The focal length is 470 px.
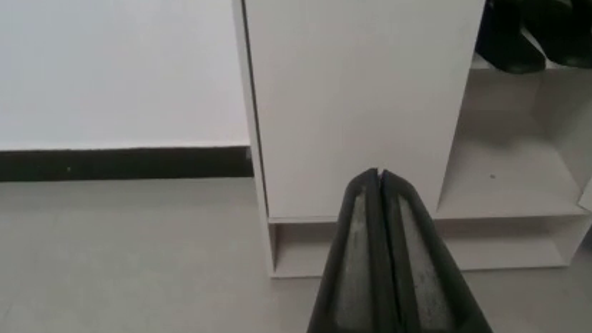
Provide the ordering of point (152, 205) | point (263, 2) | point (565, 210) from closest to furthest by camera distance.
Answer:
point (263, 2), point (565, 210), point (152, 205)

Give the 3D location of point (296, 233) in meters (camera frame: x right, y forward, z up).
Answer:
(0.002, 0.834, -0.121)

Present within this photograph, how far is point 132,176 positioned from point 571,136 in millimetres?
825

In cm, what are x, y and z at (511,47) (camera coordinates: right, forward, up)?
(28.2, 60.1, 15.6)

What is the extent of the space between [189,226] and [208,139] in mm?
173

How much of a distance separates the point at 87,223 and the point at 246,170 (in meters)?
0.308

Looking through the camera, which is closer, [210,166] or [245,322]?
[245,322]

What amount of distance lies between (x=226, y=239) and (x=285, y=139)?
34.1cm

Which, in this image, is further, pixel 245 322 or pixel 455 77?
pixel 245 322

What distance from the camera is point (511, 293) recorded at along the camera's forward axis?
751 millimetres

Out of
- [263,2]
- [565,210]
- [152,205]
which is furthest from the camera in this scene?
[152,205]

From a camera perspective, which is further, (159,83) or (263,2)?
(159,83)

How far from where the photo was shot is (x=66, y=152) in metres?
0.942

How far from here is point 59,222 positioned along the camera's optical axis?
90.2cm

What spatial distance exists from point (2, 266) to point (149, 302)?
277 mm

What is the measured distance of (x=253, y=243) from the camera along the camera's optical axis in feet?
2.768

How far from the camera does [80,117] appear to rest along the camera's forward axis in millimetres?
901

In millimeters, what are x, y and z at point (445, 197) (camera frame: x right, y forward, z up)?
(236, 719, -50)

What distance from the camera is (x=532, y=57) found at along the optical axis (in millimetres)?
586

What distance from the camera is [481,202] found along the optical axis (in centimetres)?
71.4

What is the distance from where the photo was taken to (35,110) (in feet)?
2.921

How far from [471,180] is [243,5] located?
47.2cm

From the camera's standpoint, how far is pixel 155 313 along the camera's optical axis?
75.0 cm
